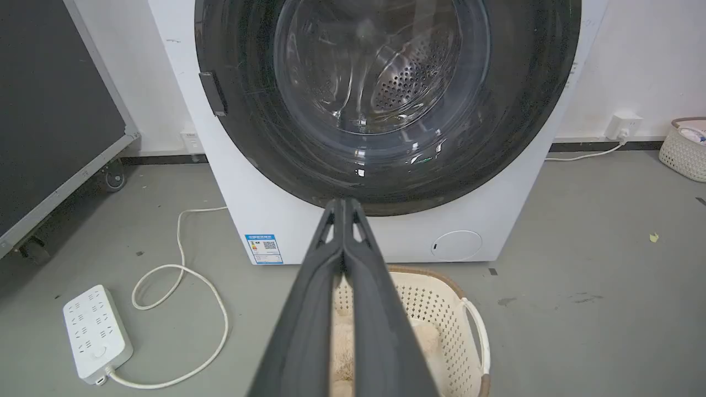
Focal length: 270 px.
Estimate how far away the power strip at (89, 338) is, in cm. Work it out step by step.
Physical size ≈ 11.0 cm
Edge pixels: (71, 346), (122, 325)
Size in the image = sqrt((122 - 71)^2 + (346 - 325)^2) = 55 px
Distance = focal length * physical size / size in the image = 270 * 11.0 / 55 = 54.0 cm
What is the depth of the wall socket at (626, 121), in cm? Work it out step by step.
Physical size ≈ 11.3 cm
Edge pixels: (617, 140), (631, 111)
Size in the image = sqrt((631 - 617)^2 + (140 - 111)^2) = 32 px
Distance = focal length * physical size / size in the image = 270 * 11.3 / 32 = 95.3 cm
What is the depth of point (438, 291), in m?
0.496
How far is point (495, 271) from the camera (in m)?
0.664
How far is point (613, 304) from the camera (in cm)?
57.4
